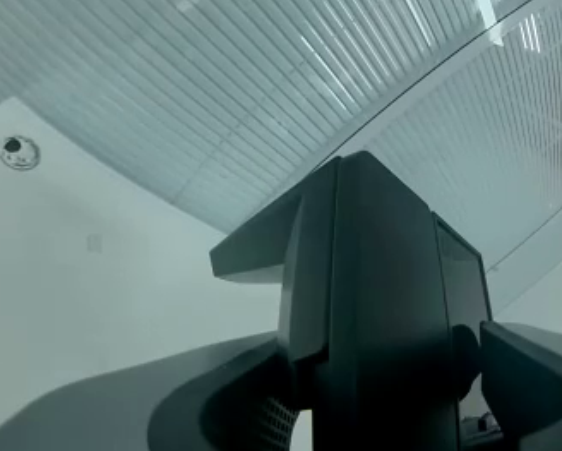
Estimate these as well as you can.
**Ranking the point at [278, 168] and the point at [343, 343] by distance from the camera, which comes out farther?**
the point at [278, 168]

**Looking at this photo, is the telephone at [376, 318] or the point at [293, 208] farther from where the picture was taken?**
the point at [293, 208]

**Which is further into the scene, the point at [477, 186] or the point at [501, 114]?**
the point at [477, 186]

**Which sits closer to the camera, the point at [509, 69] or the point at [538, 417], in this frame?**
the point at [538, 417]

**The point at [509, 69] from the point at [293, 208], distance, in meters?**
about 0.673 m

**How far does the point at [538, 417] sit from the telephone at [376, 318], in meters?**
about 0.071 m

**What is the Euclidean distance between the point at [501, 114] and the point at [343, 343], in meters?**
about 0.728 m

